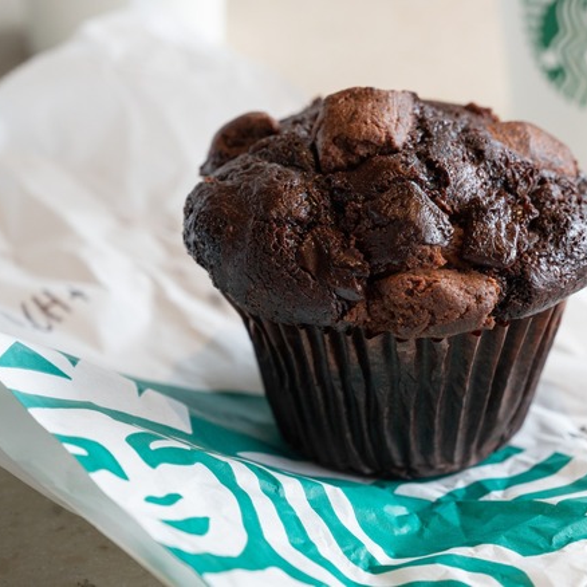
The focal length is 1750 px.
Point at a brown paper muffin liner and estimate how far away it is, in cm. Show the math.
Location: (400, 393)
Edge pixels: (268, 396), (534, 387)
Size in pixels = √((534 - 268)² + (396 - 387)²) = 266 px
Actual size ≈ 6.0 cm
Distance from the camera = focal length · actual size / size in pixels = 1750 · 6.0 / 266 = 39.5 cm
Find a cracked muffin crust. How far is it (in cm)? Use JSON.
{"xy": [393, 216], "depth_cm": 36.3}
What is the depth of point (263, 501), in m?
0.361
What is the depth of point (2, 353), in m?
0.362
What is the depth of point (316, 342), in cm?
38.1
